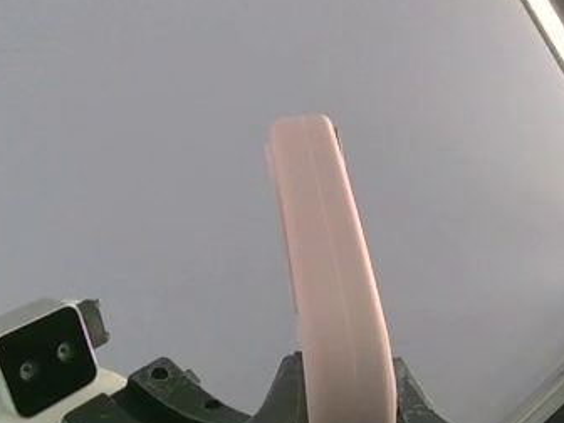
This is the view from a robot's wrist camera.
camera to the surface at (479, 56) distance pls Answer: Close to 838 mm.
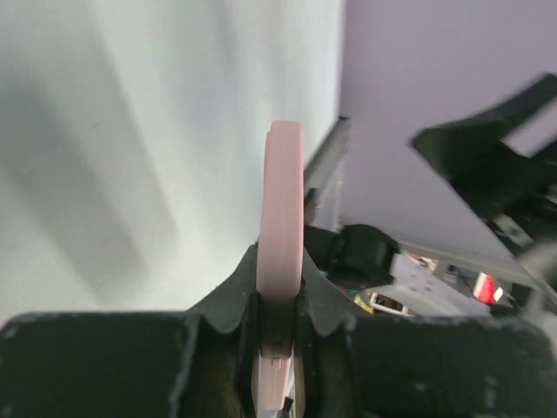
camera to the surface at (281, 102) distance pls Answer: Close to 379 mm.
